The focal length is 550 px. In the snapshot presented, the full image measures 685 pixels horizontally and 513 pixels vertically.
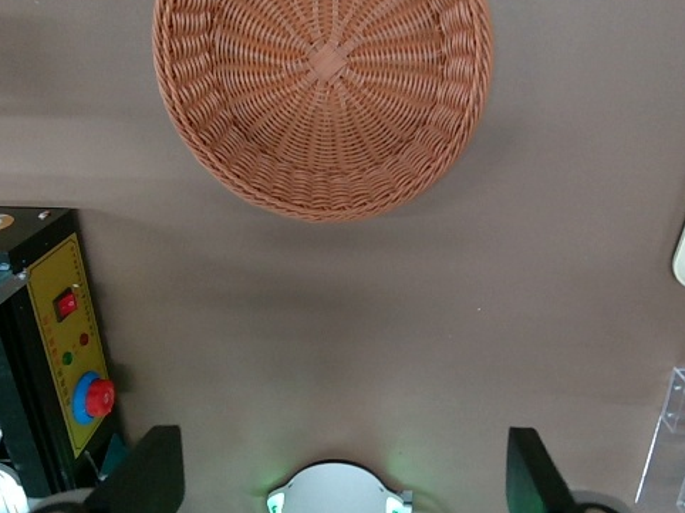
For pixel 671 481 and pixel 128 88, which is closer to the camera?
pixel 128 88

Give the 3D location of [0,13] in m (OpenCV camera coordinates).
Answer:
(-0.316, -0.226, 0.541)

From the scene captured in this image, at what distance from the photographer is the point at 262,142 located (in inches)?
21.96

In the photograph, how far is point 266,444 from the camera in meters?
0.74

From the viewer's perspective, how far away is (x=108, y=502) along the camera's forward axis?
11.7cm

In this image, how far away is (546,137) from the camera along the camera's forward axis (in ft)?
1.78

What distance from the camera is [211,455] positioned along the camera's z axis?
757mm

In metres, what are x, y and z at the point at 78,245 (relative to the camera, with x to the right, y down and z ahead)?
(-0.287, -0.013, 0.628)

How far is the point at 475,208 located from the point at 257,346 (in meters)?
0.31

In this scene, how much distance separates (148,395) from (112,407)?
0.04 m

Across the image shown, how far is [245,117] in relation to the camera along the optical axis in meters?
0.55

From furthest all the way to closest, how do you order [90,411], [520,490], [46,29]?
[90,411] → [46,29] → [520,490]

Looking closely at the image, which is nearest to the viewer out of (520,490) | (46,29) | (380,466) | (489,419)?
(520,490)

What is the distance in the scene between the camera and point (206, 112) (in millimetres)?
532

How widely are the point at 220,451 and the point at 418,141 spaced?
0.49m

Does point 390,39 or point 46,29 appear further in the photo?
point 46,29

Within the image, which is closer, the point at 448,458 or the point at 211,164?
the point at 211,164

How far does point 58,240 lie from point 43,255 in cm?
3.2

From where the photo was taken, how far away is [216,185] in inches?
23.41

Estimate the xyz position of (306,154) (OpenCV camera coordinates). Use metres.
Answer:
(-0.035, -0.103, 0.558)

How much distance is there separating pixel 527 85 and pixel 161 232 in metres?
0.41

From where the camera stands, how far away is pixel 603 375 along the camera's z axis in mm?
657

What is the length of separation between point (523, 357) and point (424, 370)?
0.401 ft
